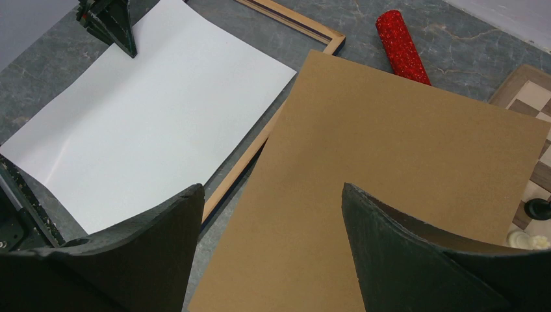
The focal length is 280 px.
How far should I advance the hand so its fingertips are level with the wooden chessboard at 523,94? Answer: Around 21.7 cm.
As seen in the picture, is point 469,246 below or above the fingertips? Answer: Below.
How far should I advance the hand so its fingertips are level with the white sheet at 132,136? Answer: Around 24.6 cm.
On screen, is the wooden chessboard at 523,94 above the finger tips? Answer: Yes.
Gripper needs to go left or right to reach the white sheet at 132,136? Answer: Left.
